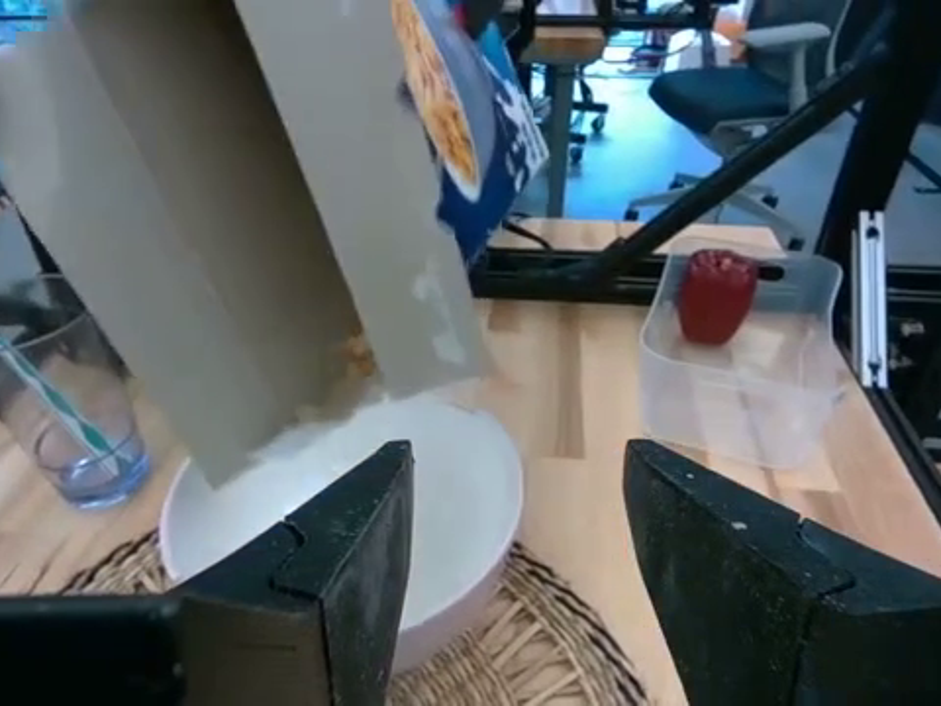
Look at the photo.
Tell me whether the jaws would still fall short of the bowl @ x=459, y=514 once pushed 10 cm along their axis.
[a] Yes
[b] No
=> a
Check the wrist cam and decide if the hand goes up or down to aim at the bowl @ x=459, y=514.
[a] down
[b] up
=> a
Operator check: the bowl @ x=459, y=514 left or right of TCP?
[a] left
[b] right
=> a
